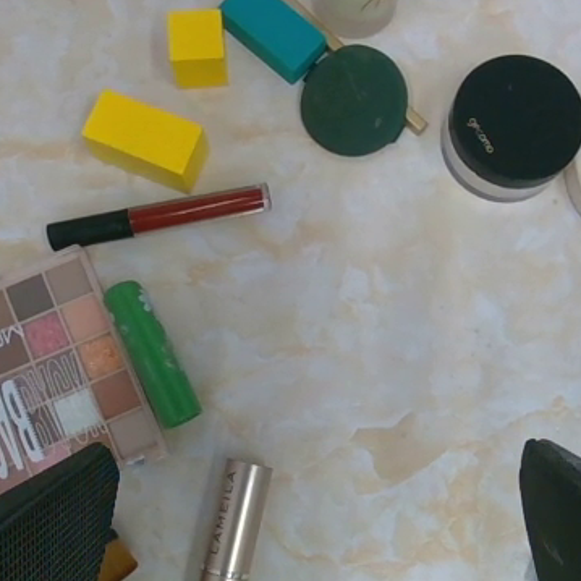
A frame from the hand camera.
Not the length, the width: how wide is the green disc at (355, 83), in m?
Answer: About 0.051 meters
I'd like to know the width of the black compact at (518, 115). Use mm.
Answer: About 60 millimeters
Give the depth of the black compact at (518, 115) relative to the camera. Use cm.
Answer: About 31.9 centimeters
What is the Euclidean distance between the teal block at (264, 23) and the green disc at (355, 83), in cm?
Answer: About 5.2 centimeters
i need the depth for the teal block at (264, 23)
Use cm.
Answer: About 33.5 centimeters
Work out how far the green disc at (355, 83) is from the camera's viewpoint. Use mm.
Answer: About 336 millimeters
